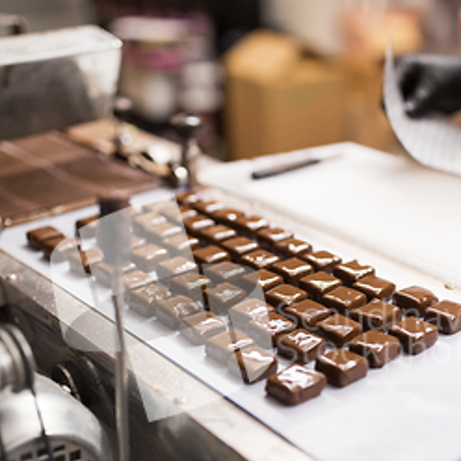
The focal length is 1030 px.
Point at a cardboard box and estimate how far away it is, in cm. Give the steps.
Position in the image: (281, 97)
Endpoints: (225, 71), (344, 129)
Size in pixels = √((344 - 225)² + (129 - 71)²) = 132 px
Real size ≈ 33.7 cm
Distance = focal length · real size / size in pixels = 1030 · 33.7 / 132 = 263.0 cm
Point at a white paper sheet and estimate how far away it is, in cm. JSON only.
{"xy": [370, 409], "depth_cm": 77.1}
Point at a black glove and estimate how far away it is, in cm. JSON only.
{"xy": [441, 84], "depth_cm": 132.0}
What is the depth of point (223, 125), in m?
2.852
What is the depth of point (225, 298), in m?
0.880
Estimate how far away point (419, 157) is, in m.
1.237
